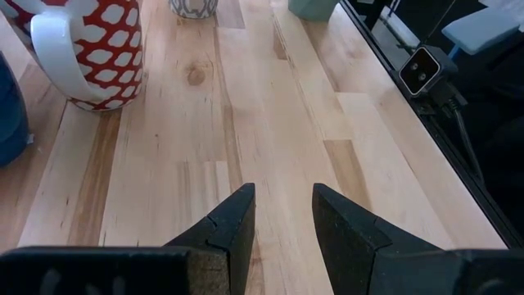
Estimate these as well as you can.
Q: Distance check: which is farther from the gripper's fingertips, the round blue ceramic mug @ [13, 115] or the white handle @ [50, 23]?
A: the round blue ceramic mug
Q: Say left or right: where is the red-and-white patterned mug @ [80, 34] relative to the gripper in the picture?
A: left
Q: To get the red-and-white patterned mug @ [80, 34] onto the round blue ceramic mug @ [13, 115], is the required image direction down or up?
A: down
